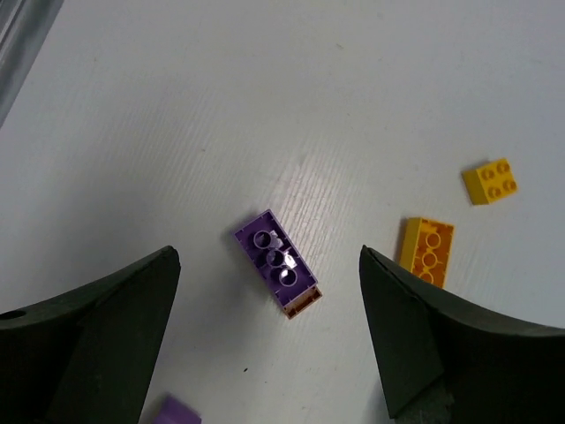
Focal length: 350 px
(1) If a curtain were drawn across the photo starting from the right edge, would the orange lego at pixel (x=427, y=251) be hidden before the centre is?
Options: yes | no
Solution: yes
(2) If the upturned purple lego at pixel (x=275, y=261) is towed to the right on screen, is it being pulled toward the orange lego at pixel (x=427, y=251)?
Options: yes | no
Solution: yes
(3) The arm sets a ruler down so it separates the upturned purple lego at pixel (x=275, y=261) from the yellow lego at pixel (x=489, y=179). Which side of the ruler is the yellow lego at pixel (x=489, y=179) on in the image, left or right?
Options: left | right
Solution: right
